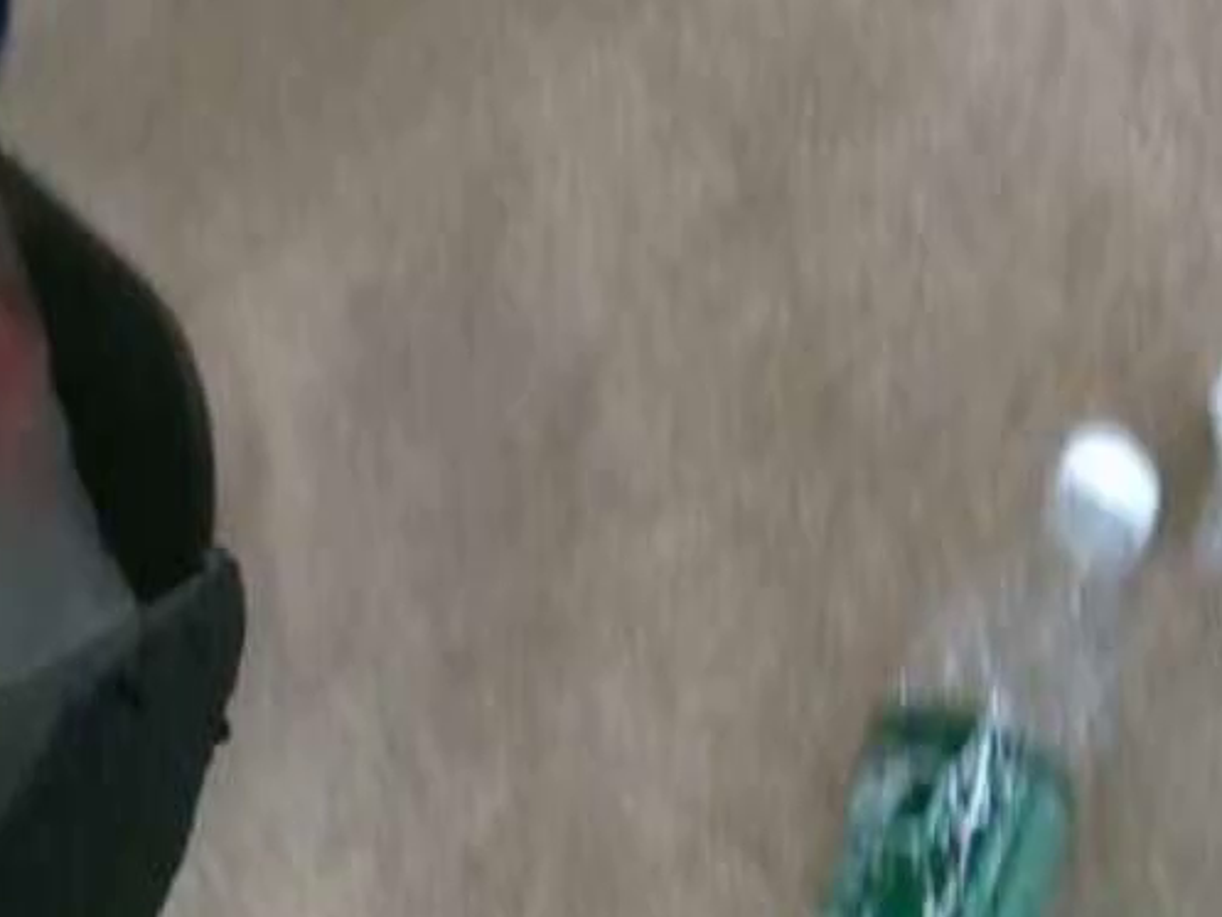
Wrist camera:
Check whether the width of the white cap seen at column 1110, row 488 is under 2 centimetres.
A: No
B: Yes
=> A: No
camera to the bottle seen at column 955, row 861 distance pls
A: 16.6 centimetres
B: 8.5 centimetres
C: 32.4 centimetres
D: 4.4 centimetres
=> C: 32.4 centimetres
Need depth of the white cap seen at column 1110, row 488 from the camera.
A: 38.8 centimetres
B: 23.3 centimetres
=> A: 38.8 centimetres
